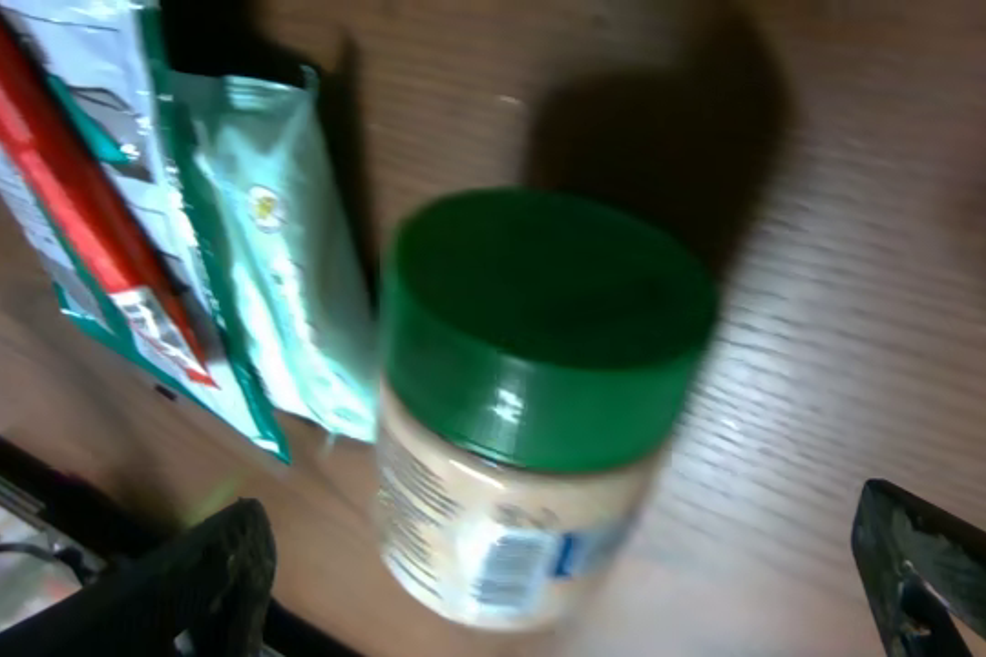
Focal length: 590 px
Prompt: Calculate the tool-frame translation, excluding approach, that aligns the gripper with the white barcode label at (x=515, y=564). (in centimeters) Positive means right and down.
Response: (-0.7, 2.1)

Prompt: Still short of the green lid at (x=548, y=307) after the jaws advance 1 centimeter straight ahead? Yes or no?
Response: Yes

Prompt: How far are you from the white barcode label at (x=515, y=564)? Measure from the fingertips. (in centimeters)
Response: 2.7

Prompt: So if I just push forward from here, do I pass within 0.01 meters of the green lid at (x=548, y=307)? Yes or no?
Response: No

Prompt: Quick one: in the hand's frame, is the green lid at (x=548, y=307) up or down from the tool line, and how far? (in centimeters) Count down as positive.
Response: -3.1

